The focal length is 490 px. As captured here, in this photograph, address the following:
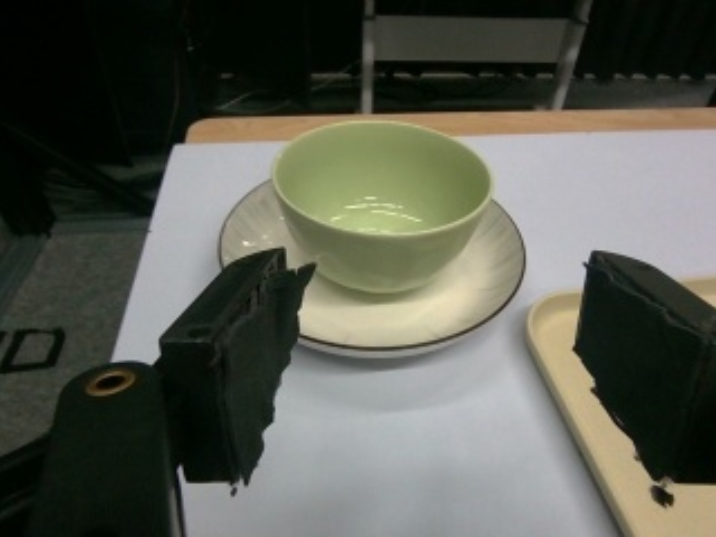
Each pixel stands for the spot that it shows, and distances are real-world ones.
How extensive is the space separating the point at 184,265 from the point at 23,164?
46.50 inches

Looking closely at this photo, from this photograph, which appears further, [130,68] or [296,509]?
[130,68]

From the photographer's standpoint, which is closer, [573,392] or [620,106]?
[573,392]

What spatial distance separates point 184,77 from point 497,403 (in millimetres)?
1433

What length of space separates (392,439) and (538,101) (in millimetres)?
2112

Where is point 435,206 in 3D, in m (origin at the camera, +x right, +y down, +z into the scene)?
(0.050, -0.040, 0.313)

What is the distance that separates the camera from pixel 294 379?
0.25 meters

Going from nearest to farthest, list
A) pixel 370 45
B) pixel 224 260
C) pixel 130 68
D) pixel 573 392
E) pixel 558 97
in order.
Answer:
pixel 573 392, pixel 224 260, pixel 130 68, pixel 370 45, pixel 558 97

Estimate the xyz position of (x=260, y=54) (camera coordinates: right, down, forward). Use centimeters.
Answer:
(-35.4, -78.3, 180.3)

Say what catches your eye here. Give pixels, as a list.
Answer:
- white saucer (477,305)

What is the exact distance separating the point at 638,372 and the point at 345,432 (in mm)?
172

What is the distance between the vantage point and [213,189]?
0.38 meters

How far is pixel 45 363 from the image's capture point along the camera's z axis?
101.3 centimetres

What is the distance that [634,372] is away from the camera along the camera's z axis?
0.258 ft

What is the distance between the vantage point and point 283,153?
281 millimetres

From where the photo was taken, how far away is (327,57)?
195.4cm

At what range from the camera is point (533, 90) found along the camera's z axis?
2.12 m

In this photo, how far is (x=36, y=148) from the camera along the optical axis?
3.932 feet
